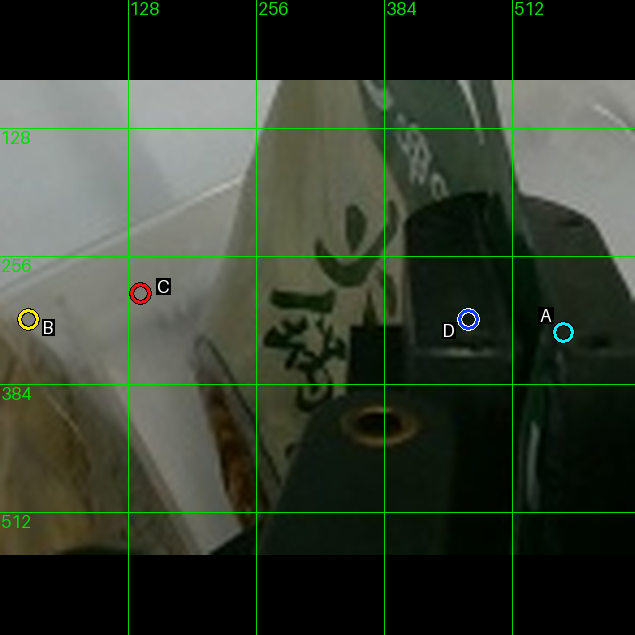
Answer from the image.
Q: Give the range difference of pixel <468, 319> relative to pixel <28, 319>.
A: -14cm.
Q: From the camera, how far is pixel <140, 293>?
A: 25cm.
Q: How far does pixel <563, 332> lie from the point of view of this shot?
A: 8cm.
